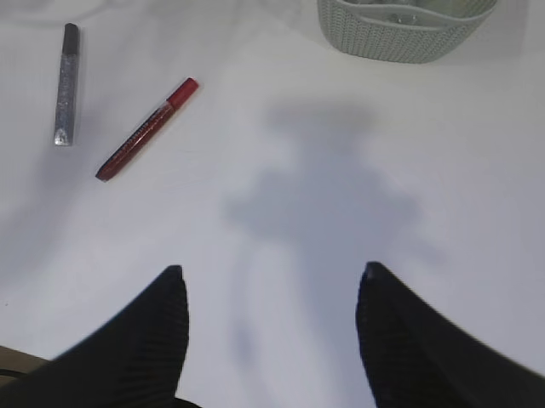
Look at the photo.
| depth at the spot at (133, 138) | 40cm. |
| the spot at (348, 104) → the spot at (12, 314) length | 36cm. |
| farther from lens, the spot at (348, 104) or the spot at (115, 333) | The spot at (348, 104). |
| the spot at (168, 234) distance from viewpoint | 38cm. |
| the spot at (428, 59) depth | 40cm. |
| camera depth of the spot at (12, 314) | 37cm. |
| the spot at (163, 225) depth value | 39cm. |
